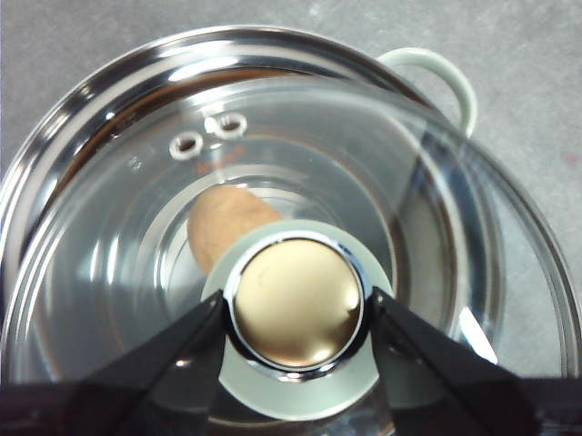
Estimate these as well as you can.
Question: What is the depth value of the spot at pixel x=85, y=262?
Answer: 191 mm.

Question: What is the depth value of the spot at pixel x=432, y=378?
Answer: 82 mm.

Question: What is the depth value of the spot at pixel x=149, y=32?
Answer: 368 mm.

Question: What is the depth value of the spot at pixel x=193, y=65?
Answer: 199 mm.

Question: What is the depth value of the spot at pixel x=543, y=67?
Answer: 393 mm.

Question: What is the depth value of the spot at pixel x=177, y=87?
Answer: 197 mm.

Question: What depth would a depth sensor at the camera report for the spot at pixel x=203, y=357?
Answer: 101 mm.

